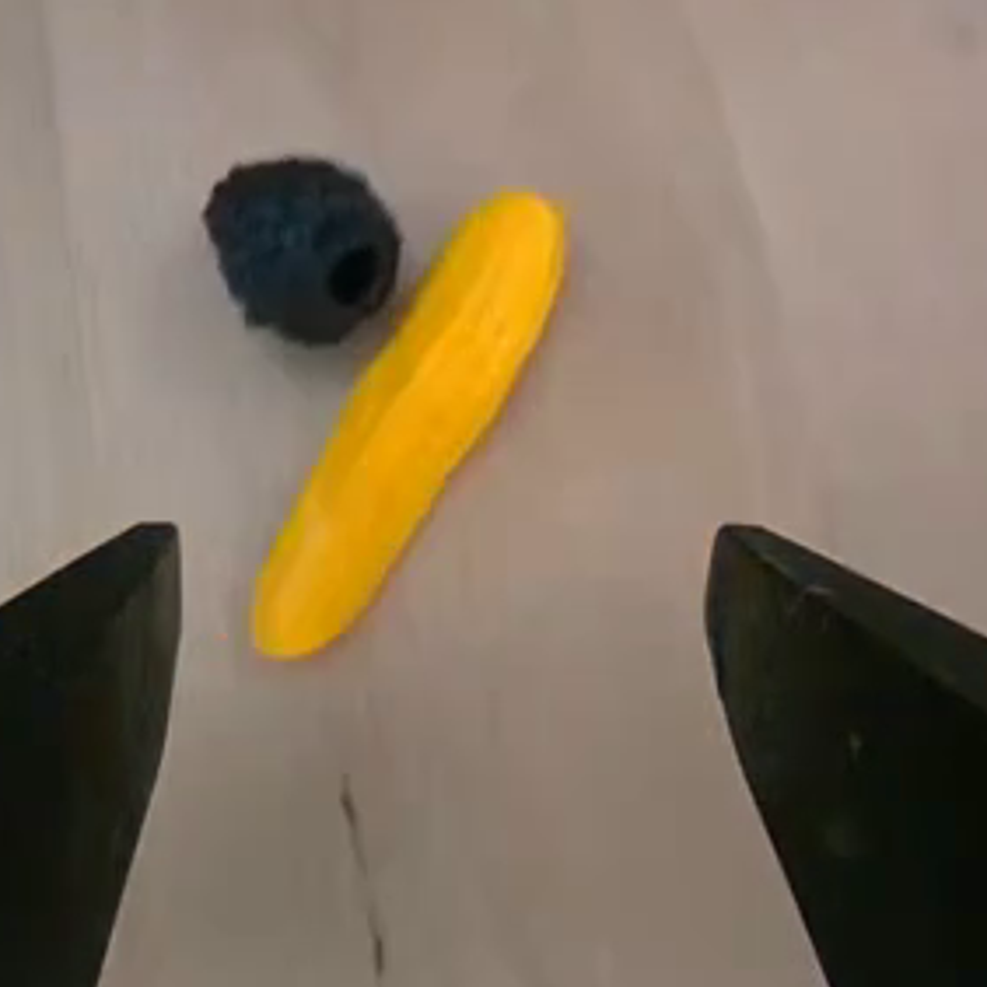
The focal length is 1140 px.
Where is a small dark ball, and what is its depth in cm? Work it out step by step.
Pixel: (306, 232)
Edges: (277, 160), (341, 338)
Apparent size = √((341 − 277)² + (338 − 160)²) = 189 px
True size ≈ 2.3 cm
Depth = focal length × true size / apparent size = 1140 × 2.3 / 189 = 13.9 cm
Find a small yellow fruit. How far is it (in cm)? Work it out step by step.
Pixel: (435, 383)
Edges: (266, 654), (550, 204)
Apparent size = √((550 − 266)² + (654 − 204)²) = 532 px
True size ≈ 6.5 cm
Depth = focal length × true size / apparent size = 1140 × 6.5 / 532 = 13.9 cm
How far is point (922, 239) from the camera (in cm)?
14.6
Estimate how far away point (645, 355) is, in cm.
14.7
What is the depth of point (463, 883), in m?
0.133
